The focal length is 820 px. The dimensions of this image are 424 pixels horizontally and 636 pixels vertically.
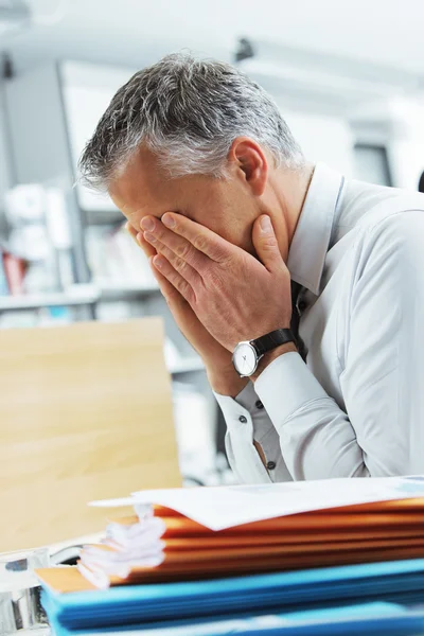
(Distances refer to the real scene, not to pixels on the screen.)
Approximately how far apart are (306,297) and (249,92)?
0.28 metres

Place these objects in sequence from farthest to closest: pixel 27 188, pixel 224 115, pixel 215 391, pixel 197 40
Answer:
pixel 197 40, pixel 27 188, pixel 215 391, pixel 224 115

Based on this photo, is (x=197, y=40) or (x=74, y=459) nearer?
(x=74, y=459)

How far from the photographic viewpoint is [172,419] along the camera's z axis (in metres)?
1.27

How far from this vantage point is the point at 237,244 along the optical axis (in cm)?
104

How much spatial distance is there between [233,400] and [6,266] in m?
3.14

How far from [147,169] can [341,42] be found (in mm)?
4930

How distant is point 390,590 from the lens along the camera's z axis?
0.37 meters

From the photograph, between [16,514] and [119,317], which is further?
[119,317]

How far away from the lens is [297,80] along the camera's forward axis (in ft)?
18.9

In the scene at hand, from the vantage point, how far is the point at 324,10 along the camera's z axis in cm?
492

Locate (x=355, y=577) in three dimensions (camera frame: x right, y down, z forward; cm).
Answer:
(6, 11, 36)

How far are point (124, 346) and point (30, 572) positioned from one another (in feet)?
2.36

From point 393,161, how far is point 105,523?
20.2ft

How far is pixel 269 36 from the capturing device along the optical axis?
17.1 feet

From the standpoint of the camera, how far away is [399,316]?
82 centimetres

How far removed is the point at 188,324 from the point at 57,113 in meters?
3.50

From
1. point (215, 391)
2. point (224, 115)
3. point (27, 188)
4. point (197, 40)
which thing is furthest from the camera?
point (197, 40)

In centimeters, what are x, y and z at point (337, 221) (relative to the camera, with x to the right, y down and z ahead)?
(17, -13, 112)

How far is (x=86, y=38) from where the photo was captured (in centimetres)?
470

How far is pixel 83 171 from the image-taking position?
3.40ft

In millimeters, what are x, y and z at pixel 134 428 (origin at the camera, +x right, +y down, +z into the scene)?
(-116, 164, 1219)

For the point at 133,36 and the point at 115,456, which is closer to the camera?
the point at 115,456
